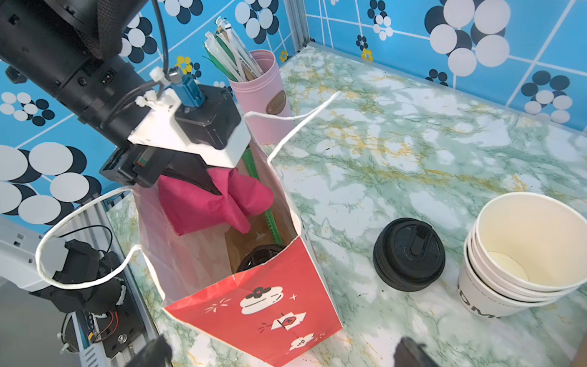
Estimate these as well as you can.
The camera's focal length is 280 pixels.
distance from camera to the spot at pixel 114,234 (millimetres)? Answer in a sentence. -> The camera sees the spot at pixel 114,234 at a depth of 610 millimetres.
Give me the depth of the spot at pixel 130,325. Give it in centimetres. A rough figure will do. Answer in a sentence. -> The distance between the lens and the spot at pixel 130,325 is 47 centimetres.
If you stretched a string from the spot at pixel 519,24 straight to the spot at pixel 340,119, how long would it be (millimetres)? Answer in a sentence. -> The spot at pixel 519,24 and the spot at pixel 340,119 are 322 millimetres apart.
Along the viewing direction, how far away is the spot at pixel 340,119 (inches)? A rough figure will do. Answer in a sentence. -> Measured from the camera, the spot at pixel 340,119 is 25 inches away.
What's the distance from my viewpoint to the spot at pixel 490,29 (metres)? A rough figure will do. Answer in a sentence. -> Relative to the camera, the spot at pixel 490,29 sits at a depth of 0.52 metres.
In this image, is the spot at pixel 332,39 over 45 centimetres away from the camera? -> yes
